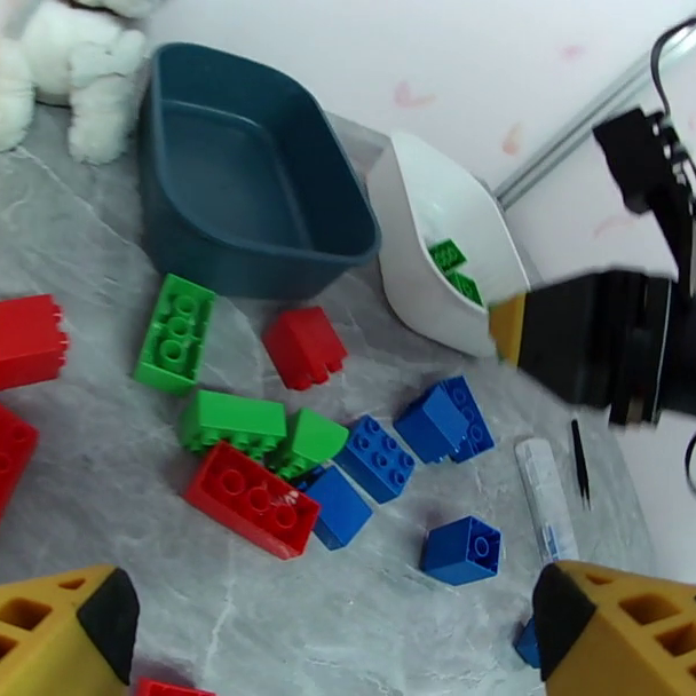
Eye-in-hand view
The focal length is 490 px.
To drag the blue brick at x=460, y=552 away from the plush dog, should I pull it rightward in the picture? yes
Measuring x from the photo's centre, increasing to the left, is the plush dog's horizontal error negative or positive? positive
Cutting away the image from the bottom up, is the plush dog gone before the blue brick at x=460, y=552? no
